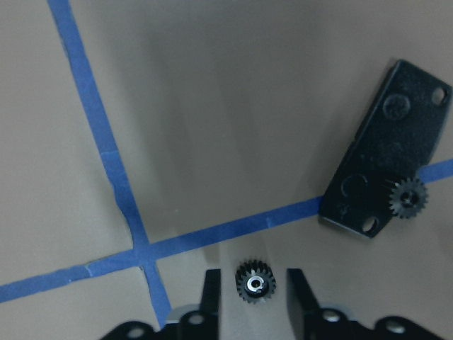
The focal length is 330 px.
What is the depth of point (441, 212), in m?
0.194
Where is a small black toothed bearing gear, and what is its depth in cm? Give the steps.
Pixel: (255, 280)
Endpoints: (251, 261), (259, 302)
Apparent span = sqrt((259 - 251)^2 + (302 - 261)^2) = 42 px
Physical span ≈ 2.4 cm
Depth = focal length * physical span / apparent span = 330 * 2.4 / 42 = 18.9 cm
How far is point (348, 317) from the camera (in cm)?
11.3
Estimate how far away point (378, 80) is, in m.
0.178
